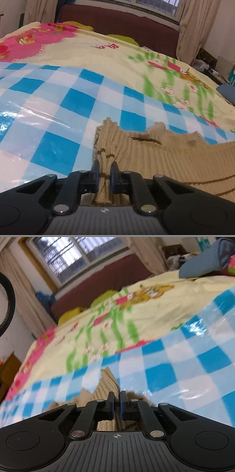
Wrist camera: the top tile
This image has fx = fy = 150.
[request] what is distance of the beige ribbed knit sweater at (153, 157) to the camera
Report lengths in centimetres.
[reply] roughly 20.9cm
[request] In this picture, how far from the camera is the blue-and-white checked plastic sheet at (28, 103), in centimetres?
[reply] roughly 21.6cm
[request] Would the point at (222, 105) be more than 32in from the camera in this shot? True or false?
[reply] false
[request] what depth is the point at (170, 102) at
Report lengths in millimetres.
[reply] roughly 420mm
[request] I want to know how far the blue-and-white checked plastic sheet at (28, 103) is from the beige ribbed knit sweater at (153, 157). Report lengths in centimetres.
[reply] roughly 21.9cm
